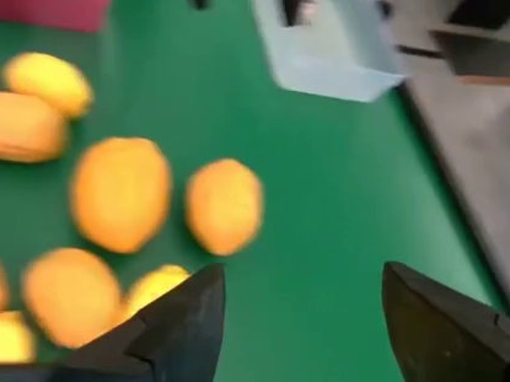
To fit around the fruit at pixel (x=119, y=189), the fingers should spread eight centimetres.
